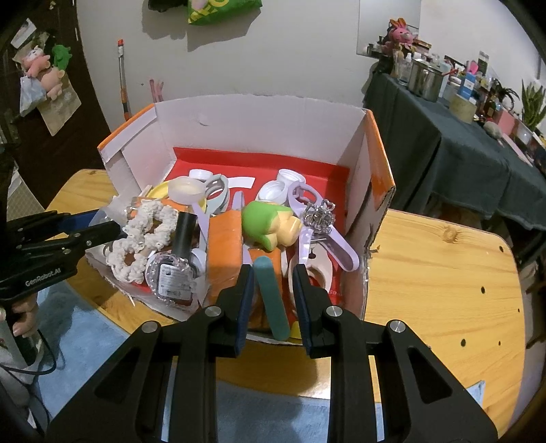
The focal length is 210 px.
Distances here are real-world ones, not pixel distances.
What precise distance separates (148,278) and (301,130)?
220mm

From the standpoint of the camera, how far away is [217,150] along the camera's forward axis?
0.906 ft

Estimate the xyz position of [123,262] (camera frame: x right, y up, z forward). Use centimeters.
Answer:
(-12.5, -3.8, 14.3)

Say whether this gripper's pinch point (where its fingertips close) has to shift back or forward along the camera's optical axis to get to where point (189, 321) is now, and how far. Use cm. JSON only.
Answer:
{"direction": "back", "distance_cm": 5.8}

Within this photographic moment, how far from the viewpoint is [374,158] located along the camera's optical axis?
0.146 meters

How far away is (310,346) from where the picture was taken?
66 millimetres

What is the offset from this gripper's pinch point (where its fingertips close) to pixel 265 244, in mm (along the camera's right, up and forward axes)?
(-6, 16, 31)

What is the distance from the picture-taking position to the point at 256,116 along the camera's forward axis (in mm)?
228

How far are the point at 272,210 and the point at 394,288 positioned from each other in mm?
150

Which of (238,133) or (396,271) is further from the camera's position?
(238,133)

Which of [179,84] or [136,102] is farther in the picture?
[136,102]

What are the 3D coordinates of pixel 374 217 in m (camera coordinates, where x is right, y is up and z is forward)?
(0.075, 0.000, 0.141)

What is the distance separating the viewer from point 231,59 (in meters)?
0.821

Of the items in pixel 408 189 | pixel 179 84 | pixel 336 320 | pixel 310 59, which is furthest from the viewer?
pixel 179 84

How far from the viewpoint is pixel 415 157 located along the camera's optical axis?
427 millimetres

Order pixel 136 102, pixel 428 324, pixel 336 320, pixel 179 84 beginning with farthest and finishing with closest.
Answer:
pixel 136 102 → pixel 179 84 → pixel 428 324 → pixel 336 320

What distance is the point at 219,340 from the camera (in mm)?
66

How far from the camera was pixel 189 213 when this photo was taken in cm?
16.8

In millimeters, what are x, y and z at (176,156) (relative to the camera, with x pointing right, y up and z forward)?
(-149, 95, 297)

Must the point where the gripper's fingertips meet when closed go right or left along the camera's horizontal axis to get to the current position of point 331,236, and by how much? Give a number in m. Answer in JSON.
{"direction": "right", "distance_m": 0.048}

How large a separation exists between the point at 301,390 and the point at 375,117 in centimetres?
95.2

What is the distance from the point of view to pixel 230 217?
15.8 cm

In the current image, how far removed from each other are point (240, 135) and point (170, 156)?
5.07 inches

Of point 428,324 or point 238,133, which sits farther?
point 238,133

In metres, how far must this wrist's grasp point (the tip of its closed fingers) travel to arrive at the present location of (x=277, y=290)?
0.012

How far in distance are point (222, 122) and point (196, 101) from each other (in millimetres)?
45

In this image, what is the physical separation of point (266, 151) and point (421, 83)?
62.0cm
